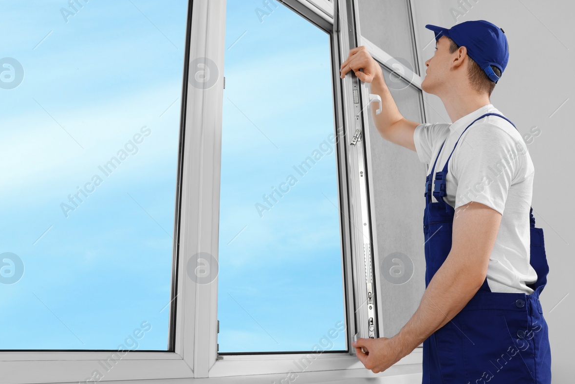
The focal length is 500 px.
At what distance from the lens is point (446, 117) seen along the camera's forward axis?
109 inches

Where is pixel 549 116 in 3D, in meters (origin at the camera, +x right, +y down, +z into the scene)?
(1.32, -0.38, 2.48)

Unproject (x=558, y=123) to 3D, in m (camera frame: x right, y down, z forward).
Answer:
(1.35, -0.34, 2.44)

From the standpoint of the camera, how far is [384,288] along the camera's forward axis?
7.17ft

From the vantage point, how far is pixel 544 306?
2.34m

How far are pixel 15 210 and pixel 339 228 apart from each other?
3.88ft

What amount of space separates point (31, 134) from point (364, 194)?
3.32 feet

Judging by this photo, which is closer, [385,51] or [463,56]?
[463,56]

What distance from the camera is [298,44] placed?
209 cm

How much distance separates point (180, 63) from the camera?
1577 millimetres

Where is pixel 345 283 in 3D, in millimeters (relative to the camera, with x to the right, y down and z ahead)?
(215, 339, 1866)

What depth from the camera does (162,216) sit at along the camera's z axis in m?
1.42

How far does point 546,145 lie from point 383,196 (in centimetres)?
89

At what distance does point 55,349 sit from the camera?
3.71 ft

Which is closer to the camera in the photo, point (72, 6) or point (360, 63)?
point (72, 6)

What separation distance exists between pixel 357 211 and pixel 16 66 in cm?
112

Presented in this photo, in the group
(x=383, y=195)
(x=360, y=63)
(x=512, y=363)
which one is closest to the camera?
(x=512, y=363)

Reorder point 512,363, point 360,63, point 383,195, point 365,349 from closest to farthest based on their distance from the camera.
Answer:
point 512,363, point 365,349, point 360,63, point 383,195

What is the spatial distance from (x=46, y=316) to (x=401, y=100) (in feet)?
6.98

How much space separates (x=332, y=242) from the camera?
1967mm

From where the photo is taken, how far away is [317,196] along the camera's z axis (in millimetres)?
1937

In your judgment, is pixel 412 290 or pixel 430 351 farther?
pixel 412 290

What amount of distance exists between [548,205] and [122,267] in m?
2.01
